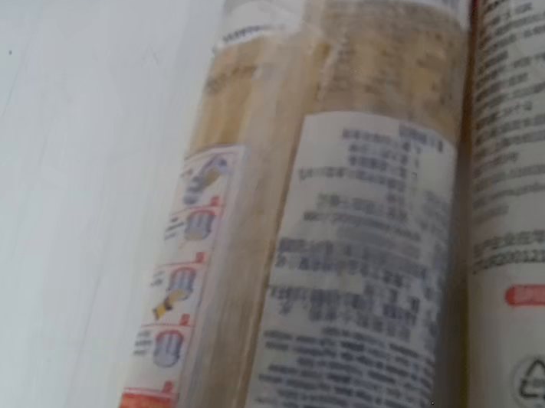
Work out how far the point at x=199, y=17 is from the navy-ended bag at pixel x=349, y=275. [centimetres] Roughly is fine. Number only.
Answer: 12
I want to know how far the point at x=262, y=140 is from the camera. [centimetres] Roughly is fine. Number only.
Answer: 14
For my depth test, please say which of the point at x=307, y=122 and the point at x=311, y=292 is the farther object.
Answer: point at x=307, y=122
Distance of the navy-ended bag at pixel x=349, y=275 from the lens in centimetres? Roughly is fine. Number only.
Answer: 11
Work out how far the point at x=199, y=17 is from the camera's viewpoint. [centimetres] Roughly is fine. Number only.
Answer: 20
